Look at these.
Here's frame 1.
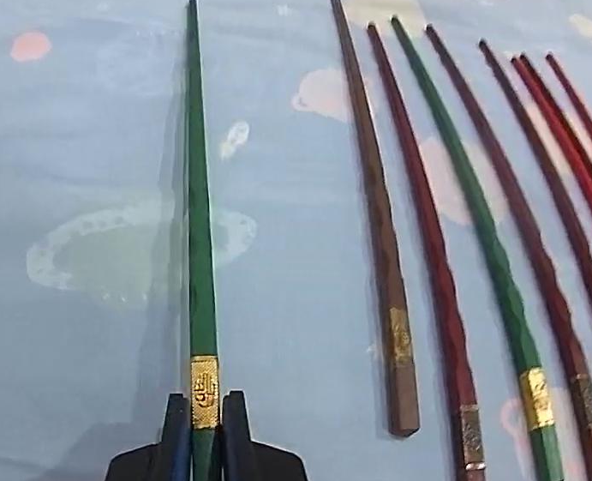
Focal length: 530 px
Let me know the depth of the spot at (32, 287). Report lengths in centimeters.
In camera coordinates, the spot at (32, 287) has a depth of 14.9 cm.
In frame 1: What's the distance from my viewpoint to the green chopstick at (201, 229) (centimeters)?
The green chopstick at (201, 229) appears at a camera distance of 16.6 cm.
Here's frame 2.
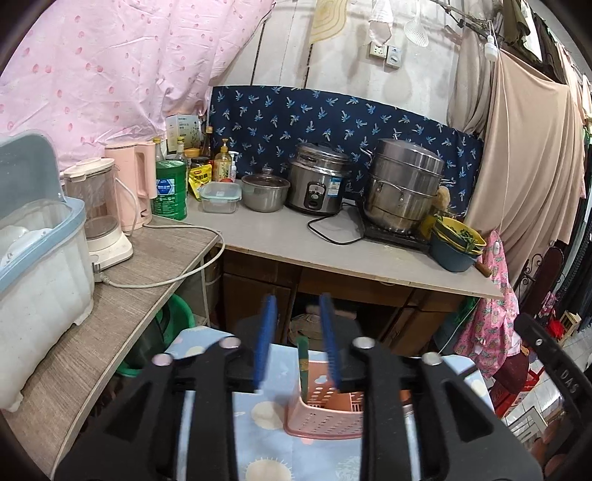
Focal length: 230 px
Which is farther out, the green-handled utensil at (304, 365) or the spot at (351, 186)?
Of the green-handled utensil at (304, 365) and the spot at (351, 186), the camera is farther from the spot at (351, 186).
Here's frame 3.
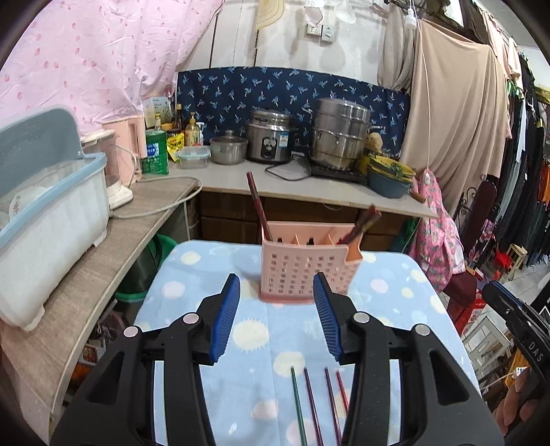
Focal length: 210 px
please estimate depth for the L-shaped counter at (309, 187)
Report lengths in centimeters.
The L-shaped counter at (309, 187) appears at a camera distance of 82.8 cm.
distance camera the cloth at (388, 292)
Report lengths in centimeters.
Along the camera's viewing axis, the cloth at (388, 292) is 42.1 cm out.
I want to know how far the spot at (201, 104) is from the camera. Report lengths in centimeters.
The spot at (201, 104) sits 109.1 cm from the camera.
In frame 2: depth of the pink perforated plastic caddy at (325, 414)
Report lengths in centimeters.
The pink perforated plastic caddy at (325, 414) sits 18.7 cm from the camera.
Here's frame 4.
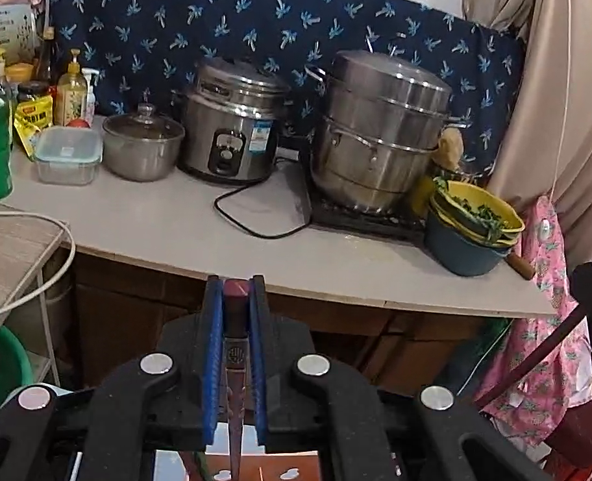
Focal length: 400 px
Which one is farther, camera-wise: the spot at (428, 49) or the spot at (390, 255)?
Seen from the camera, of the spot at (428, 49) and the spot at (390, 255) the further one is the spot at (428, 49).
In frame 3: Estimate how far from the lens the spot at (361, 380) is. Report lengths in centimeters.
Looking through the camera, the spot at (361, 380) is about 4.4 cm away.
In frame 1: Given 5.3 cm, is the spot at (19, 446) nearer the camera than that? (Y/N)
N
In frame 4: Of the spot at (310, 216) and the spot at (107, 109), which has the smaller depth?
Of the spot at (310, 216) and the spot at (107, 109), the shallower in depth is the spot at (310, 216).
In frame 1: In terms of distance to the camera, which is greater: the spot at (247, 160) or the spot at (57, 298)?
Given the spot at (247, 160) and the spot at (57, 298), the farther one from the lens is the spot at (247, 160).
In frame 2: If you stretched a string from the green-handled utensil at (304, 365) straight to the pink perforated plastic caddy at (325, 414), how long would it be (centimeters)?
The distance from the green-handled utensil at (304, 365) to the pink perforated plastic caddy at (325, 414) is 6.6 cm.
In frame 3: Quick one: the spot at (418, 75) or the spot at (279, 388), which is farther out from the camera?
As for the spot at (279, 388) and the spot at (418, 75), the farther away is the spot at (418, 75).
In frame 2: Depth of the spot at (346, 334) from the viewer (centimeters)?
The camera is separated from the spot at (346, 334) by 8.7 cm.
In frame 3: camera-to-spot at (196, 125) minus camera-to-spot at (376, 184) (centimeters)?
Seen from the camera, the spot at (196, 125) lies further off than the spot at (376, 184) by about 15.2 cm.
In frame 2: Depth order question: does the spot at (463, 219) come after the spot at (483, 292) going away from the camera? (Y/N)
Y
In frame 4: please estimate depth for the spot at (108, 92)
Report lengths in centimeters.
Seen from the camera, the spot at (108, 92) lies at a depth of 104.0 cm.
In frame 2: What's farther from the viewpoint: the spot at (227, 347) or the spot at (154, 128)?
Checking the spot at (227, 347) against the spot at (154, 128), the farther from the camera turns out to be the spot at (154, 128).
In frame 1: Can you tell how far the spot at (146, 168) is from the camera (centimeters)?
As far as I can tell, the spot at (146, 168) is 18.3 cm from the camera.
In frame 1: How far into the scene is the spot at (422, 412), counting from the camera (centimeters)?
In camera coordinates, the spot at (422, 412) has a depth of 15.1 cm.
